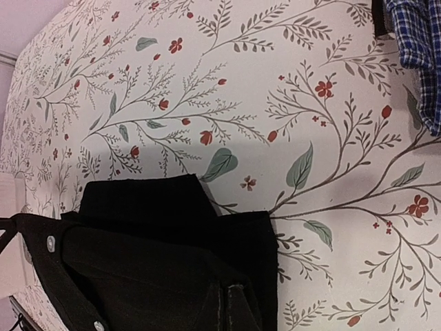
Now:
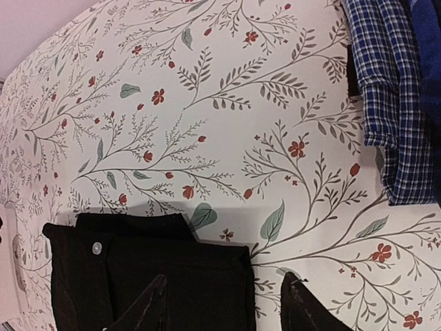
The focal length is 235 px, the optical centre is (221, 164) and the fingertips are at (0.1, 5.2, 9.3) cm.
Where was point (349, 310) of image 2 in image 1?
[383, 274]
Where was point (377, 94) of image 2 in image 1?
[407, 15]
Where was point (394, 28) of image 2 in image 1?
out of view
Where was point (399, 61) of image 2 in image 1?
out of view
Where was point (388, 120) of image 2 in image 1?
[422, 41]
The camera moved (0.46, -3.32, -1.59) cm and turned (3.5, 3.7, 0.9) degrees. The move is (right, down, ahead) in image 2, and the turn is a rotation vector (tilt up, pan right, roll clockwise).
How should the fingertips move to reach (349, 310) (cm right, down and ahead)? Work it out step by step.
Same point in image 1: (383, 274)
Lens distortion: too large to triangulate
Depth ≈ 14.2 cm
Right of the camera ≈ 10.1 cm
Down from the camera ≈ 11.6 cm
Offset = (right, down, depth) - fingertips = (10.1, 11.6, 14.2) - (0.1, 5.2, 9.3) = (10.0, 6.4, 4.9) cm
Is that point where the fingertips would close? no
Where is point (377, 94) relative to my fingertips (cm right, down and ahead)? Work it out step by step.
Same point in image 1: (407, 15)
Lens distortion: too large to triangulate
Depth ≈ 9.8 cm
Right of the camera ≈ 7.9 cm
Down from the camera ≈ -3.5 cm
Offset = (right, down, depth) - fingertips = (7.9, -3.5, 9.8) - (0.1, 5.2, 9.3) = (7.8, -8.7, 0.5) cm
Is that point where the fingertips would close? no
